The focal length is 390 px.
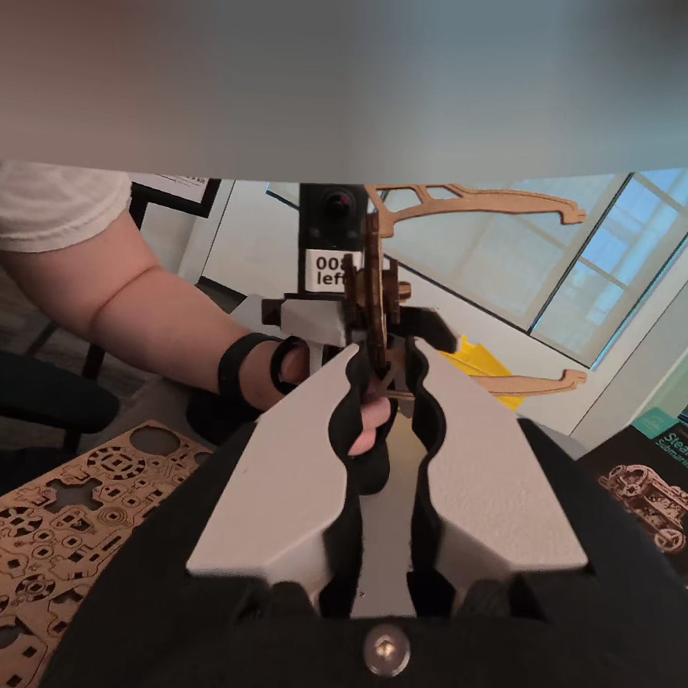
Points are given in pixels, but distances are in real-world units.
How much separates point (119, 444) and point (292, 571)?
249 millimetres

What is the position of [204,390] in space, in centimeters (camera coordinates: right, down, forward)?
(-11.7, 4.3, 35.6)

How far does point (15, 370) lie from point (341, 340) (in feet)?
1.52

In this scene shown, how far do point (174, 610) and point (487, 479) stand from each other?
57 millimetres

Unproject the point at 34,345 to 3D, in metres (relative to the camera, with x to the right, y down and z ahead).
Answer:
(-0.893, 0.017, 1.288)

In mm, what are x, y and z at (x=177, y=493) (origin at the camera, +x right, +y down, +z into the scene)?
(-32, 30, 79)

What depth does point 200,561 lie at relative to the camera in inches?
2.57

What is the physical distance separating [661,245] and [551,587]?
12.783 ft

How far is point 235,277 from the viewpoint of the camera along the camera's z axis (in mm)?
2889

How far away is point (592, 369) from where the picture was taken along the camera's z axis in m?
3.13

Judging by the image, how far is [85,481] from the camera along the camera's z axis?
238 millimetres

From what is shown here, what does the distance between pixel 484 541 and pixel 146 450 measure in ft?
0.89

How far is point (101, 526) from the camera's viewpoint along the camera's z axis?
0.706 feet

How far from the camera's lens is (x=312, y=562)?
2.62 inches

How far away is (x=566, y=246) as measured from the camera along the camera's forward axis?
2922 mm

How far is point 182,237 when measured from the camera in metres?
2.72

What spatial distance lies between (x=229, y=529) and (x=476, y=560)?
1.70 inches

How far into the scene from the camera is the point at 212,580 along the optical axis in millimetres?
62
